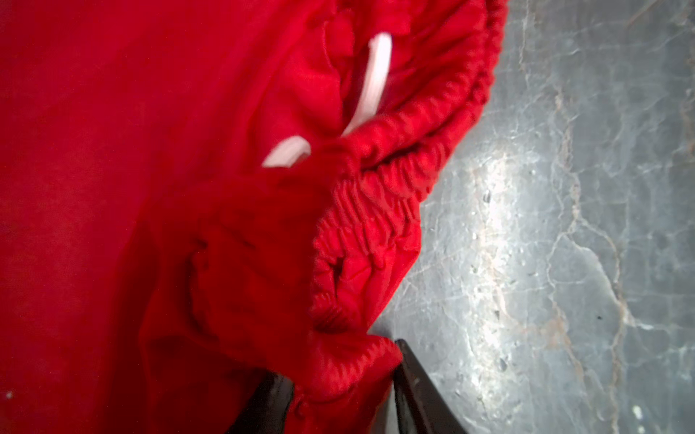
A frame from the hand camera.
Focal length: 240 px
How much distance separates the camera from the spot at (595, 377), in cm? 9.4 centimeters
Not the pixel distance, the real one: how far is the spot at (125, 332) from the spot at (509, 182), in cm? 16.8 centimeters
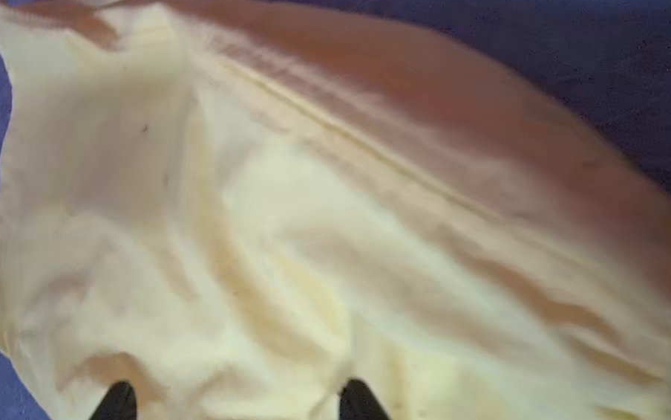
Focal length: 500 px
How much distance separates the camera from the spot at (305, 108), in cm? 18.4 centimeters
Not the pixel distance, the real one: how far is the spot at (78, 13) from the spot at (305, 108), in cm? 24.2 centimeters
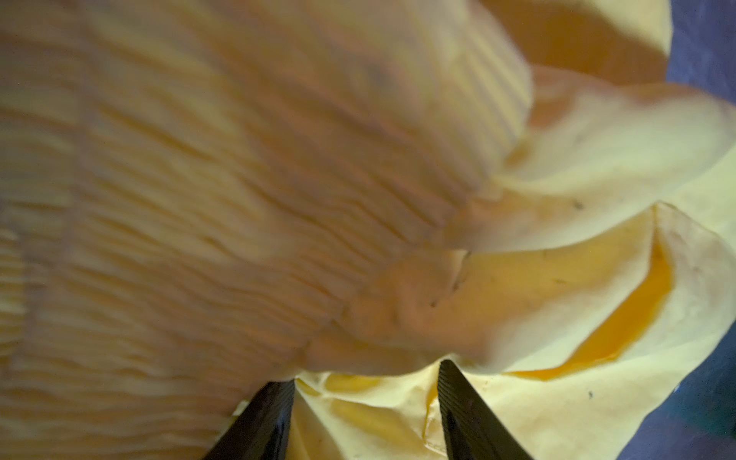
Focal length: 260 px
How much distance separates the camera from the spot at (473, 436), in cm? 6.5 centimeters
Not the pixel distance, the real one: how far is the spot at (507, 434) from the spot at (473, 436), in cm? 0.8 centimeters
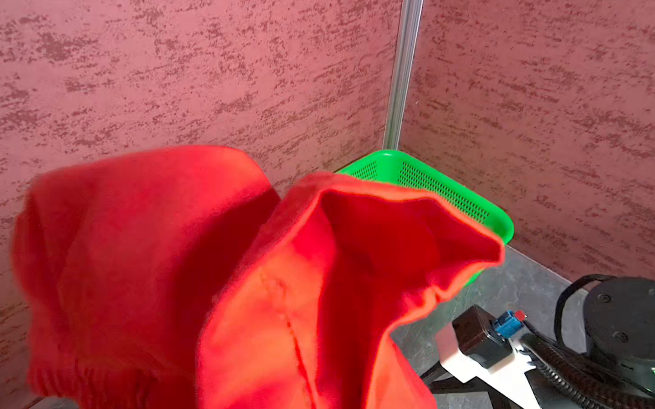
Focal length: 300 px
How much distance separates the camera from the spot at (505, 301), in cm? 60.3 centimeters
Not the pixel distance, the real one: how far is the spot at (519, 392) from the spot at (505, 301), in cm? 43.6 centimeters
